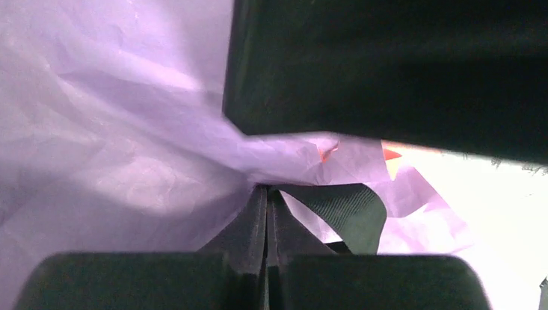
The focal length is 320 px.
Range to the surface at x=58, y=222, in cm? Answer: 12.5 cm
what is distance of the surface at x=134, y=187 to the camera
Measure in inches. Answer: 5.2 in
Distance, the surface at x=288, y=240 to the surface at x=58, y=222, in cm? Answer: 9.7 cm
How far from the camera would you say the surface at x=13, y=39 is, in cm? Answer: 10.6 cm
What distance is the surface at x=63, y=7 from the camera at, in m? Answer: 0.107 m
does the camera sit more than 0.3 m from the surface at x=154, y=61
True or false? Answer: False
